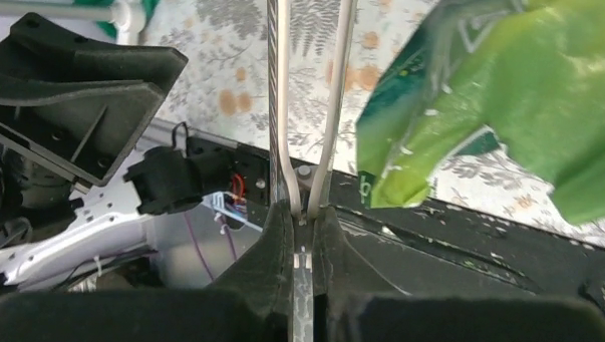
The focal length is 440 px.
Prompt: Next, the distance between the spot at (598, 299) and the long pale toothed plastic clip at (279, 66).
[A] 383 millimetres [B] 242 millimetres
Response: A

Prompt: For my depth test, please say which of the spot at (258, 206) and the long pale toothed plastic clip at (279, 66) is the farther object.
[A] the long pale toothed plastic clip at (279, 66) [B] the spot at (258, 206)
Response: B

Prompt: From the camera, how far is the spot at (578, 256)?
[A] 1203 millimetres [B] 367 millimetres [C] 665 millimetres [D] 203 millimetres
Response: B

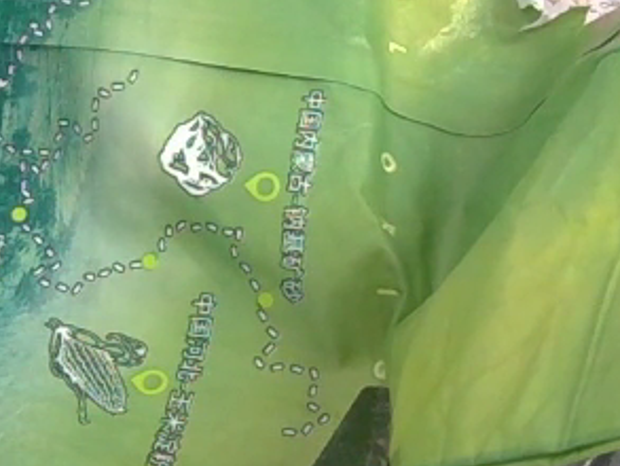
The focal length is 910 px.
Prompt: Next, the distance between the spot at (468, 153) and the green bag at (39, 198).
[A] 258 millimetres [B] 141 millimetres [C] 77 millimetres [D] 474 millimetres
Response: C

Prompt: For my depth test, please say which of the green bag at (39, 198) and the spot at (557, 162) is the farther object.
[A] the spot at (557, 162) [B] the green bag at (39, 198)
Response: B

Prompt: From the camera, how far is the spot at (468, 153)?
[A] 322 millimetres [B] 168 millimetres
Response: B

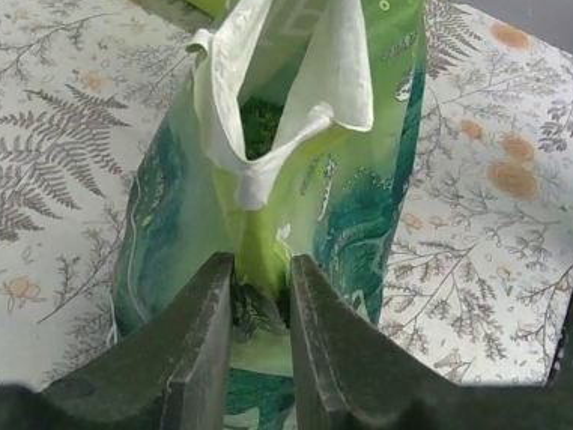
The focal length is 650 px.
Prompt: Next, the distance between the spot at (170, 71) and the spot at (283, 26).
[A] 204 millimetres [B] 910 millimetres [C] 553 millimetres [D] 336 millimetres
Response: D

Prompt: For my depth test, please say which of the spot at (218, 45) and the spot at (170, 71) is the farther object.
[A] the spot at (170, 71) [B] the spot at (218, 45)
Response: A

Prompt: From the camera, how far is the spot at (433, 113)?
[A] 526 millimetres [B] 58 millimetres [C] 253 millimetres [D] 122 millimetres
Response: A

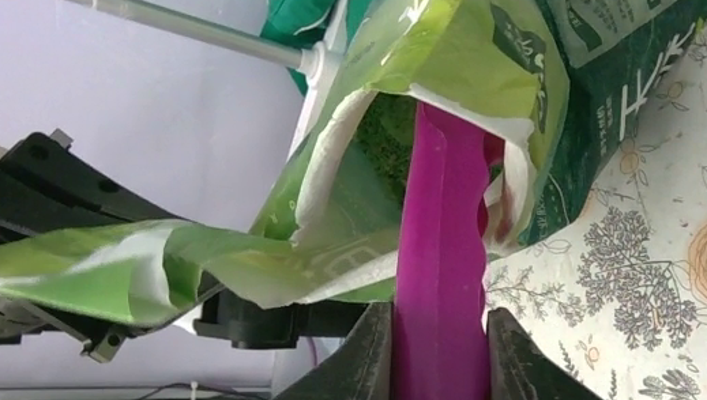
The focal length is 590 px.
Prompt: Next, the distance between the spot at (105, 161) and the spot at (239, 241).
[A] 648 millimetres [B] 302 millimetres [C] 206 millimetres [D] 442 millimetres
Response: A

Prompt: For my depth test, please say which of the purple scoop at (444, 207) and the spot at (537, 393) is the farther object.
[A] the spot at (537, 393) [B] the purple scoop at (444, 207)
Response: B

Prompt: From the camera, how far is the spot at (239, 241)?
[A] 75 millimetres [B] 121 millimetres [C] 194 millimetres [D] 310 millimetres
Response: C

